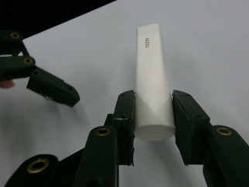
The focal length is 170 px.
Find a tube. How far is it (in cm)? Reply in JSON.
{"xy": [152, 85], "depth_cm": 8.7}
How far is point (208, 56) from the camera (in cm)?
18.1
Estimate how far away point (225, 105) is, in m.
0.149
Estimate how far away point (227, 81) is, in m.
0.161
